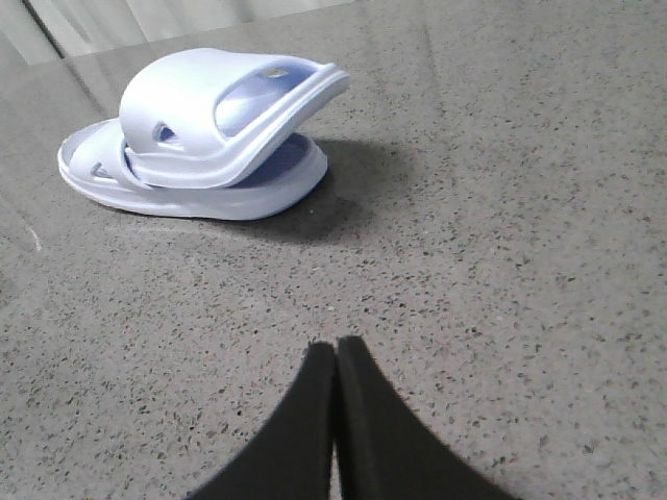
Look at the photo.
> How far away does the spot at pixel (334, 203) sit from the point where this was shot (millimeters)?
315 mm
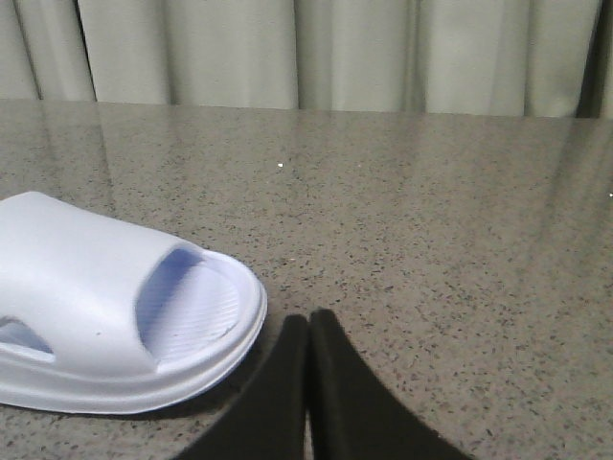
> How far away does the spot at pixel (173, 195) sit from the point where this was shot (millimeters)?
368 mm
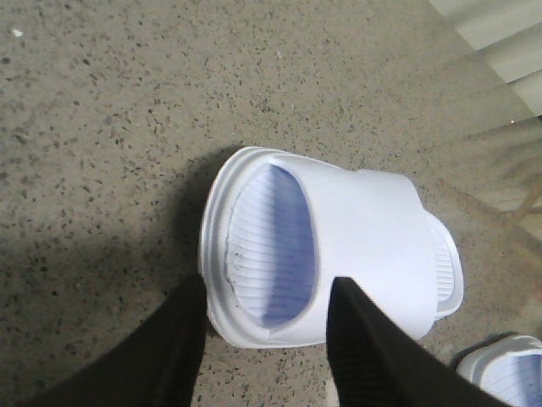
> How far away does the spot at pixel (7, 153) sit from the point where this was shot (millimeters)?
144 mm
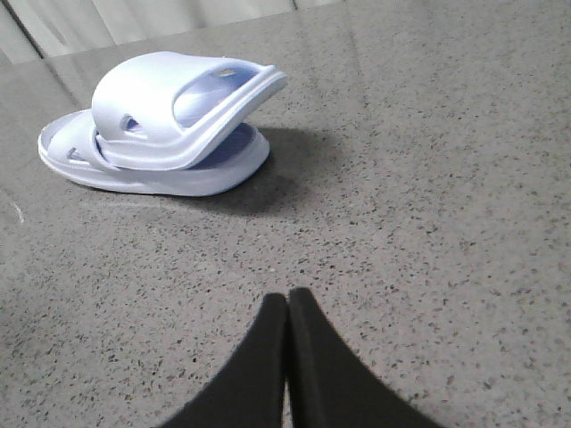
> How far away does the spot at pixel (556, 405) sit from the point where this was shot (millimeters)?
159 mm
